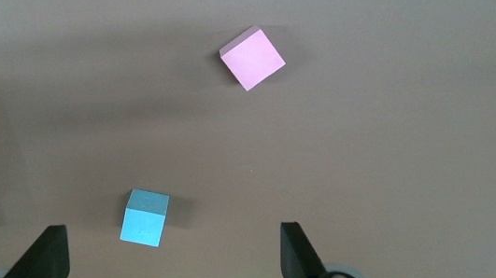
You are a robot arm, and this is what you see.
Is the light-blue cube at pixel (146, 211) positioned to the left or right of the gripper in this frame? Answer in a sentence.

It's left for the light-blue cube at pixel (146, 211).

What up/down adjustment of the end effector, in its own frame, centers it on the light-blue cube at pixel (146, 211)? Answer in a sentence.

Go 15.8 centimetres down.

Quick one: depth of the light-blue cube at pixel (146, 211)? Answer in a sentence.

It's roughly 54.8 centimetres from the lens.

